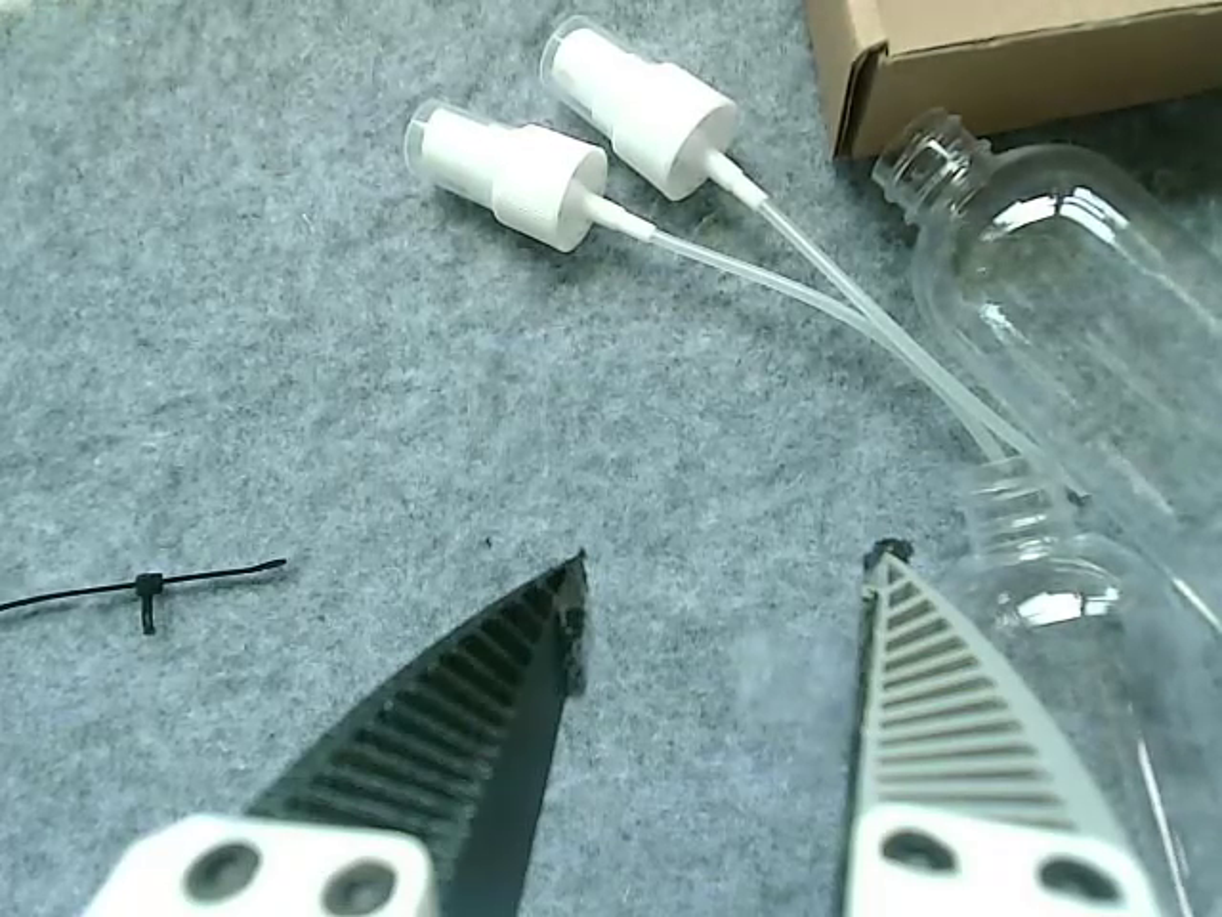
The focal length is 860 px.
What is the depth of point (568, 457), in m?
0.191
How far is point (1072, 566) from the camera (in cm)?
15.1
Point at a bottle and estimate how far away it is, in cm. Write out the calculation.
Location: (1058, 285)
Edges: (1019, 423), (1199, 247)
Apparent span = sqrt((1199 - 1019)**2 + (423 - 247)**2) = 252 px
Actual span ~ 5.0 cm
Distance from the camera = focal length * actual span / apparent span = 860 * 5.0 / 252 = 17.1 cm
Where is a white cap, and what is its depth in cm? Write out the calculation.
Location: (669, 123)
Edges: (624, 157), (692, 75)
Apparent span = sqrt((692 - 624)**2 + (157 - 75)**2) = 107 px
Actual span ~ 2.1 cm
Distance from the camera = focal length * actual span / apparent span = 860 * 2.1 / 107 = 16.9 cm
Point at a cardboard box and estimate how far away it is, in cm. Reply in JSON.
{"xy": [999, 62], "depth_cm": 15.1}
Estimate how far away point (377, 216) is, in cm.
20.5
